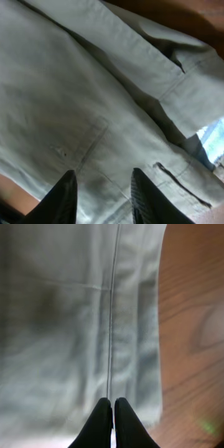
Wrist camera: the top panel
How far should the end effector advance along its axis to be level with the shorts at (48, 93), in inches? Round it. 5
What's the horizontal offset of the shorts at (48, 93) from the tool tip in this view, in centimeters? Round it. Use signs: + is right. -6
